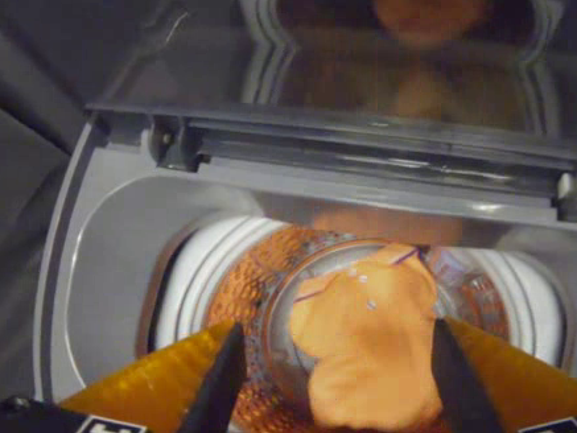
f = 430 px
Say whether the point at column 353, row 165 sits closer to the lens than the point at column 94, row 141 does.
yes
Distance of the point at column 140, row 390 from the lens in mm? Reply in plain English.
The distance from the camera to the point at column 140, row 390 comes out to 107 mm.
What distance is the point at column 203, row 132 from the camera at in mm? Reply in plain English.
The range from the camera to the point at column 203, row 132 is 229 mm.
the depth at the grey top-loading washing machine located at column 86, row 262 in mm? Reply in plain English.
Relative to the camera, the grey top-loading washing machine located at column 86, row 262 sits at a depth of 251 mm.
